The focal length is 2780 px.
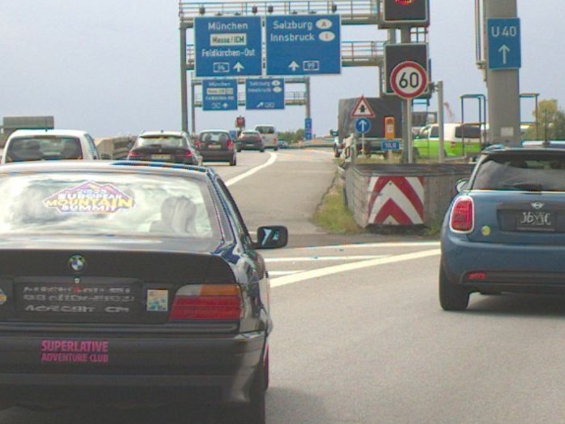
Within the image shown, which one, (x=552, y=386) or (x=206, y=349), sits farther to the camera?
(x=552, y=386)

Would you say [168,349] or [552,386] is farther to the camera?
[552,386]

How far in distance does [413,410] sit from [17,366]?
369cm

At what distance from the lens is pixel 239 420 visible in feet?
40.8

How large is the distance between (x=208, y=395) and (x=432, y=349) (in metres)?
7.54

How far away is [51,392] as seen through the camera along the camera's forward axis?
473 inches

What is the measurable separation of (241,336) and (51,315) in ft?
2.82

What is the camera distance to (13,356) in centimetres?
1202

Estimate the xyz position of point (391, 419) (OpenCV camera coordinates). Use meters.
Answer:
(0.57, 1.08, 14.59)

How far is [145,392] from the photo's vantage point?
12.0m

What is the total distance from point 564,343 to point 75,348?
28.3 feet

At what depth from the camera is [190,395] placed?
12.1 metres

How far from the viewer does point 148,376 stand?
39.6ft

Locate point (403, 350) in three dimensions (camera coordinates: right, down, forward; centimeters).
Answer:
(83, 95, 1920)

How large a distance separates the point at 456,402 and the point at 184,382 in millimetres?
3804

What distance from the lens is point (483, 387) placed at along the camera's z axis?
16.6 meters

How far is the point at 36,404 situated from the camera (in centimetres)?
1223

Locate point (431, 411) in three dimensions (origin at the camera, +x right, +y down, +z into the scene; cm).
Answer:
(81, 108, 1520)

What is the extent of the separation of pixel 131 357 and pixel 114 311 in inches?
11.5

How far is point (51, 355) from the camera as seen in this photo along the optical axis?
1198cm
